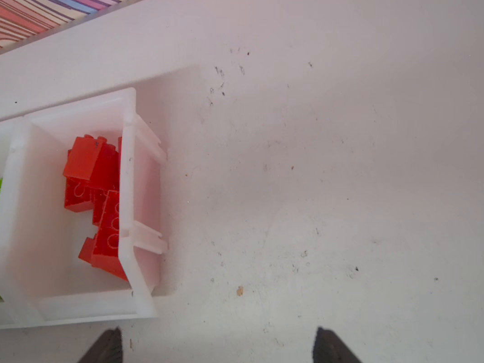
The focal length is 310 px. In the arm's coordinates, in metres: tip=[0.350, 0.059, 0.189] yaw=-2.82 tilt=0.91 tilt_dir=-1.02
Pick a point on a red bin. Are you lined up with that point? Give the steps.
Red bin: pixel (77, 105)
Spot straight below the gripper: (271, 326)
Offset right in the picture ≈ -0.158 m
Offset up in the picture ≈ 0.179 m
Picture right, in the arm's axes = (cos(yaw), sin(yaw)) = (cos(-2.82), sin(-2.82)) = (-0.949, -0.316)
Picture up, in the arm's axes = (-sin(yaw), cos(yaw)) = (0.316, -0.949)
Move = offset right × picture right + offset up × picture up = -0.158 × (-0.949, -0.316) + 0.179 × (0.316, -0.949) = (0.207, -0.120) m
Goal = tip + move = (0.350, 0.059) + (0.207, -0.120) = (0.557, -0.061) m
Distance to move = √(0.207² + (-0.120)²) = 0.239 m
Lined up (within 0.02 m)? 0.239 ≥ 0.02, so no
